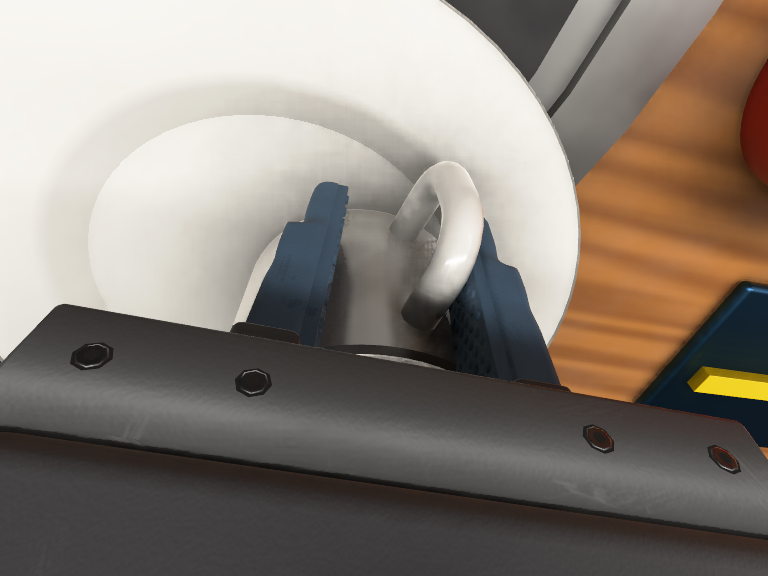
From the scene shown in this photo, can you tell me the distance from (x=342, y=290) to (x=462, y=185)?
0.045 metres

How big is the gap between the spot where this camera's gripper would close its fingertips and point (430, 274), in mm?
42

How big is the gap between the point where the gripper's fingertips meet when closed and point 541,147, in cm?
5.6

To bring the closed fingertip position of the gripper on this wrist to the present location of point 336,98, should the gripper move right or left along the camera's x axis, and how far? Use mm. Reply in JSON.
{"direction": "left", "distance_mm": 20}

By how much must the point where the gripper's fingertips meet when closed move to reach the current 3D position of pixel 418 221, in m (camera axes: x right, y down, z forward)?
(0.007, -0.001, 0.003)

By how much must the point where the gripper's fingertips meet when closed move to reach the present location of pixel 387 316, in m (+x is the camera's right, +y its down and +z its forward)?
(-0.004, 0.030, -0.028)

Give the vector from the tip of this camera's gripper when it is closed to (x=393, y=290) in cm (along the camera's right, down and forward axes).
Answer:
(-0.2, 2.3, -1.8)

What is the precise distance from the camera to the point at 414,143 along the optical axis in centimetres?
15.3

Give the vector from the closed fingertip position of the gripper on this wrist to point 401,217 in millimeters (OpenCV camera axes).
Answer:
(2, -3, 5)

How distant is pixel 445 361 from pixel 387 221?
0.070m

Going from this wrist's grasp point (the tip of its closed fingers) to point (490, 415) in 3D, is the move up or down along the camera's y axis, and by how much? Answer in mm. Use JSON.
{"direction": "down", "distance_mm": 41}

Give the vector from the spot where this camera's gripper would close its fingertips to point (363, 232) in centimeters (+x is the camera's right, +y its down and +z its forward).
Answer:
(-1.2, 0.2, 0.8)

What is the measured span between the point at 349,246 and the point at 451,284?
0.050 metres

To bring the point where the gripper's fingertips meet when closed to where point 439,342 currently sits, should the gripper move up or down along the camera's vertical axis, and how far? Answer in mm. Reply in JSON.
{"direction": "down", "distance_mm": 37}

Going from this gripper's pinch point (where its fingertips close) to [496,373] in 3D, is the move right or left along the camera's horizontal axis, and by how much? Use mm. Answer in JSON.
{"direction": "right", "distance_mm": 18}

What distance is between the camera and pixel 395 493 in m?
0.052

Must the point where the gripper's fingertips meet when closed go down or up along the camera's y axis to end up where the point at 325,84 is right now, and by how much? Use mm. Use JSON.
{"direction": "up", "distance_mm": 42}

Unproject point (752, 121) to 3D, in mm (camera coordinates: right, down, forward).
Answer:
(155, -70, 186)

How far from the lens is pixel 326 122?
0.154 meters

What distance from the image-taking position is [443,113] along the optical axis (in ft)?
0.476
